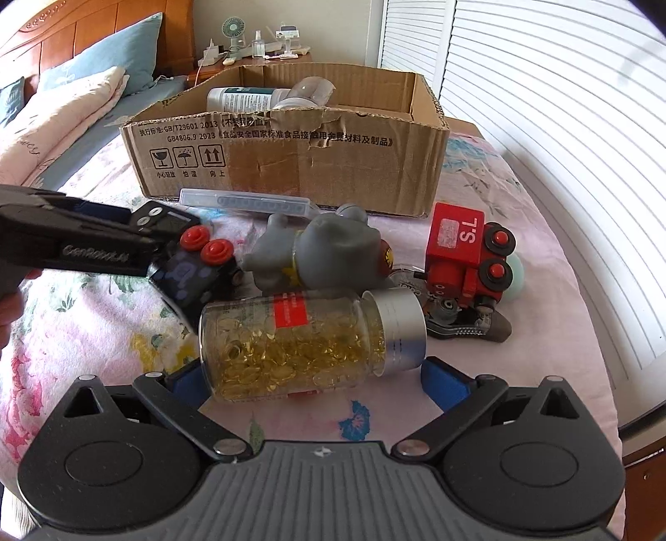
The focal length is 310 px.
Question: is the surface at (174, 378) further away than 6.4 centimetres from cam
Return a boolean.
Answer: True

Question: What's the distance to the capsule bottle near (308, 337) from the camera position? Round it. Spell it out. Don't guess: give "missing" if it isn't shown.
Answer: Twelve centimetres

